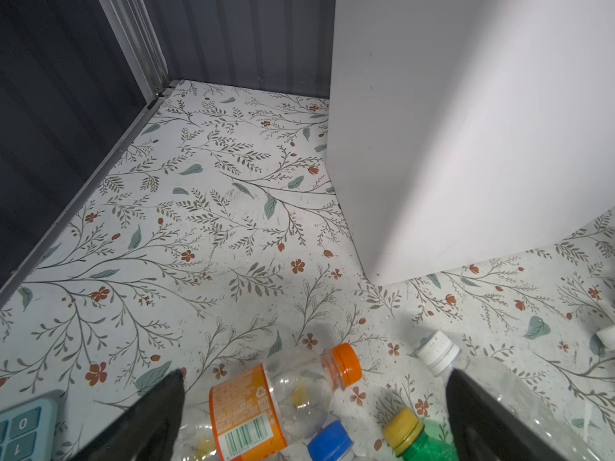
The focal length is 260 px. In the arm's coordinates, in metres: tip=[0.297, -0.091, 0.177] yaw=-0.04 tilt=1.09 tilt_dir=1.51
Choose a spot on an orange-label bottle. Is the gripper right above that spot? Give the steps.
Orange-label bottle: at (263, 407)
Going straight down, the gripper lands at: (303, 414)
Error right in the picture ≈ -0.028 m
Error up in the picture ≈ 0.004 m
Picture right, in the arm's axes = (cos(yaw), sin(yaw)) = (cos(-0.04), sin(-0.04)) = (0.999, -0.040)
Picture up, in the arm's axes = (-sin(yaw), cos(yaw)) = (0.040, 0.999)
Move = error right · picture right + error up · picture up = -0.028 · (0.999, -0.040) + 0.004 · (0.040, 0.999) = (-0.028, 0.005) m
Goal = tip + move = (0.297, -0.091) + (-0.028, 0.005) = (0.269, -0.086) m
Length of the move = √((-0.028)² + 0.005²) = 0.028 m
Lined up (within 0.02 m)? 0.028 ≥ 0.02, so no
